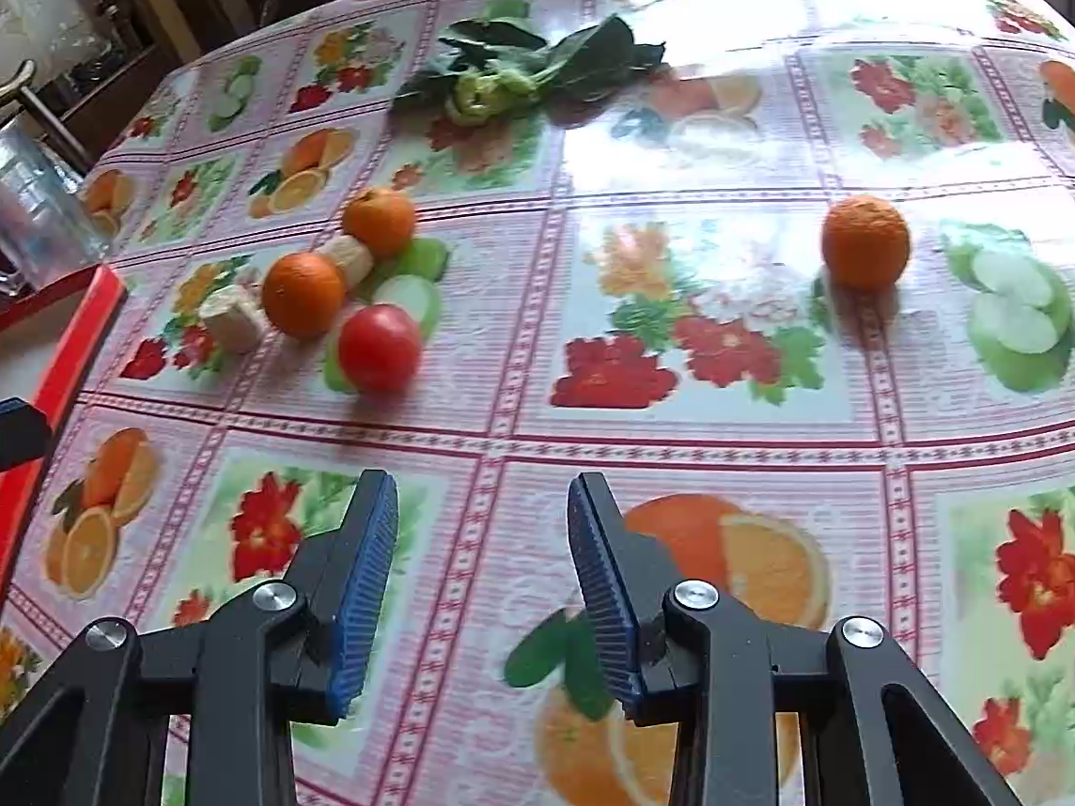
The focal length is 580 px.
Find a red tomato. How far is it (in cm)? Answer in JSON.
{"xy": [379, 349], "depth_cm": 19.6}
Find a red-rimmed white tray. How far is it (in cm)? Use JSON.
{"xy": [35, 349], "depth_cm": 34.8}
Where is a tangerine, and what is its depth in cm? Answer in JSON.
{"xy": [864, 236], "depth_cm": 15.7}
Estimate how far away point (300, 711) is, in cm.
6.4
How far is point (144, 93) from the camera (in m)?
1.335
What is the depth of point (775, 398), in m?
0.159
